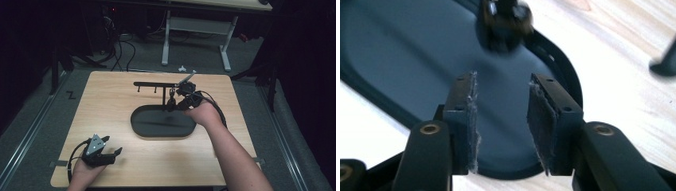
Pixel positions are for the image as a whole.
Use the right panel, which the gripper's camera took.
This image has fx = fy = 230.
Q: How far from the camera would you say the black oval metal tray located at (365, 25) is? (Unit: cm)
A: Depth: 24.2 centimeters.
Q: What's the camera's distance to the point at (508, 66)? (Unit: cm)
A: Somewhere near 26.3 centimeters.
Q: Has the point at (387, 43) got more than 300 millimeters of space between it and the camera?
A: no
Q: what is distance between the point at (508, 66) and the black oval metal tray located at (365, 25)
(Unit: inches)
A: My estimate is 6.6 inches.
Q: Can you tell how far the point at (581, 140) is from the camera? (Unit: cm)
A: Depth: 7.5 centimeters.
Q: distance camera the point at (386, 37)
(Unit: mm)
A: I'd say 245 millimeters.
